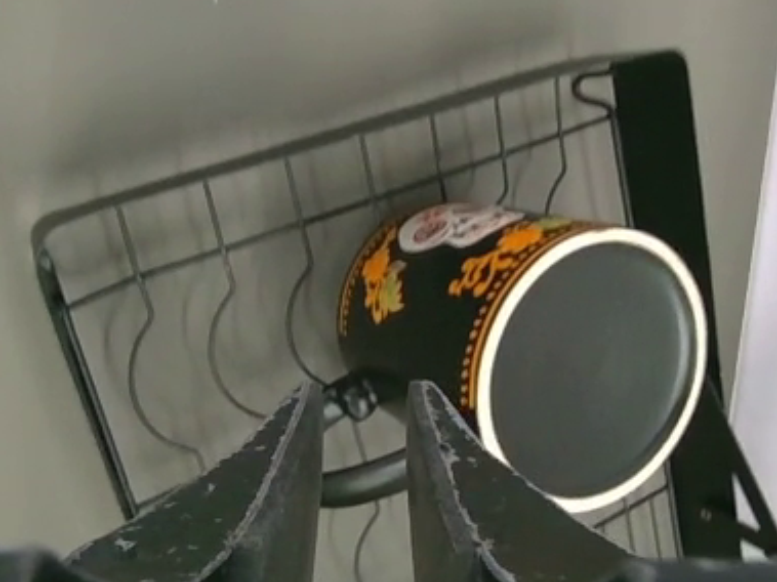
Would panning the wrist camera slightly right bring the dish rack @ [189, 283] nearer the image centre?
=> No
In an image editor, if I drag the dark mug horizontally until it overlaps the gripper, which direction, left or right, do I drag?
=> Left
